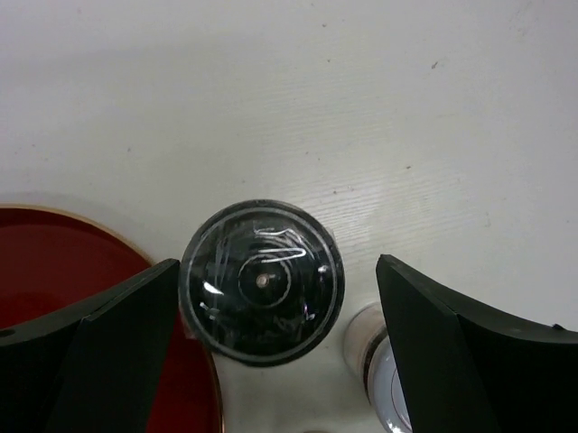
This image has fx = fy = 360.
Tell me the distance from the viewpoint to the surface at (130, 27).
A. 29.1 centimeters
B. 15.5 centimeters
=> A.
Say the depth of the black-lidded bottle at (263, 281).
A. 23.2 centimeters
B. 4.2 centimeters
C. 13.1 centimeters
D. 7.4 centimeters
=> C.
Estimate how far from the lens the surface at (79, 199) is.
A. 8.7 centimeters
B. 26.9 centimeters
C. 47.3 centimeters
D. 15.3 centimeters
=> B.
Tell which is farther away: the pale-capped bottle at (384, 387) or the surface at (255, 93).
A. the pale-capped bottle at (384, 387)
B. the surface at (255, 93)
=> B.
